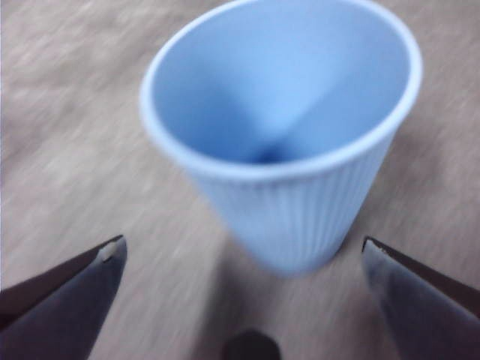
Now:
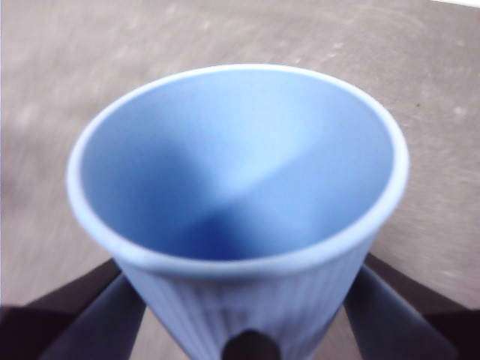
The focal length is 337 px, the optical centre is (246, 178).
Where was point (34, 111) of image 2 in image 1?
[5, 84]
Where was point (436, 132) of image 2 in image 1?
[453, 21]
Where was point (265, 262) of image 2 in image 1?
moved
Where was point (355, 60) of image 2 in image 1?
out of view
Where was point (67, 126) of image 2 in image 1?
[39, 92]
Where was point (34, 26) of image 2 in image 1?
out of view
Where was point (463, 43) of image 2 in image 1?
out of view
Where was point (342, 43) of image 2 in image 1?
out of view
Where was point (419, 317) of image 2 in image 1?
on the gripper
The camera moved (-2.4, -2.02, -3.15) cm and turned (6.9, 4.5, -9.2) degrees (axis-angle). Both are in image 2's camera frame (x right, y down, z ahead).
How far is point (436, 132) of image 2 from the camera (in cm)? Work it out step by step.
Match in image 1: (453, 21)
Lens distortion: small
Corrected for the turn = (453, 21) rotated by (-6.9, -4.5, 9.2) degrees = (428, 103)
Disparity in y = 103 - 132 = -29 px
Pixels from centre = 103 - 178 = -75 px
Depth = (focal length * move down - pixels from centre * move ahead) / disparity = (337 * (-2.02) - (-75) * (-3.15)) / (-29) = (-680.74 - 236.25) / (-29) = -916.99 / (-29) = 31.6 cm
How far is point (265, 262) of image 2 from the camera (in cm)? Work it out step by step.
Match in image 1: it moved, so can't triangulate
Estimated depth ≈ 5.7 cm
